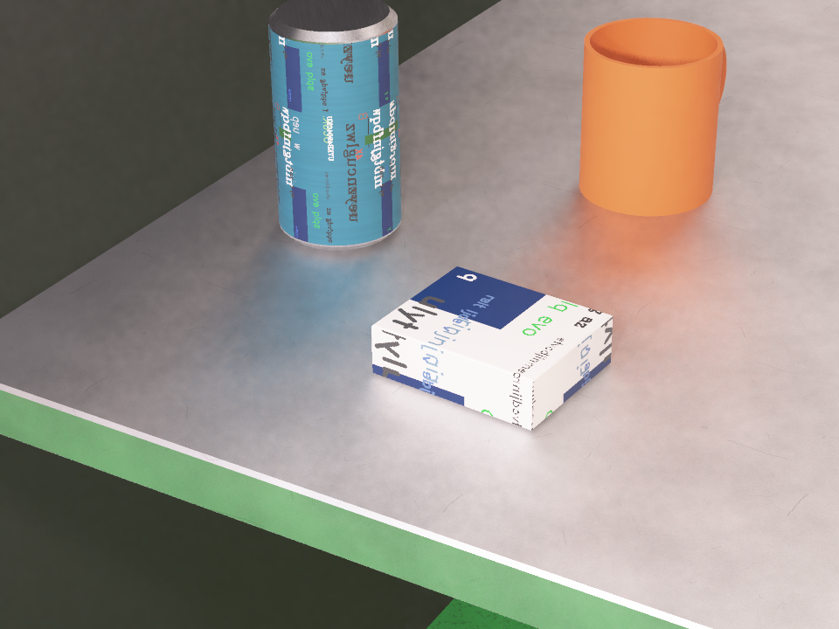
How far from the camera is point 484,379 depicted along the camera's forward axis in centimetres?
81.7

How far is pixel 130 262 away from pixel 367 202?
0.128 metres

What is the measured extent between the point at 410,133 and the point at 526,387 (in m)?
0.329

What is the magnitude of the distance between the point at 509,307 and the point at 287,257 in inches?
6.05

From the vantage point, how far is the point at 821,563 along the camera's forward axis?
729 millimetres

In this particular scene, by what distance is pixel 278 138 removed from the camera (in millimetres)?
951

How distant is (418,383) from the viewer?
843 millimetres

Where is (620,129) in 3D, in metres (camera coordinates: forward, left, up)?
(0.978, -0.107, 0.099)

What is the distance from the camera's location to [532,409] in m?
0.809

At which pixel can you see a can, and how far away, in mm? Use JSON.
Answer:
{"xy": [336, 120], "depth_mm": 926}

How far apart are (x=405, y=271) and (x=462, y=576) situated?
0.237 m

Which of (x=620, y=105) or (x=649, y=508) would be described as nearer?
(x=649, y=508)

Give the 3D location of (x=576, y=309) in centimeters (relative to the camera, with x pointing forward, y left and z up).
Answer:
(85.5, -7.3, 0.2)

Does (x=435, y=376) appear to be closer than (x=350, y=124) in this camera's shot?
Yes

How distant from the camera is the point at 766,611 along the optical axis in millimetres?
704

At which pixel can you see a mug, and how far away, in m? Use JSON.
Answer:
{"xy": [650, 115], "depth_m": 0.969}

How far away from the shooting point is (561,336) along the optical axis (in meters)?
0.834

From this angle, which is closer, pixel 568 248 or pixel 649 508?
pixel 649 508

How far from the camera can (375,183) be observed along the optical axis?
3.119 feet
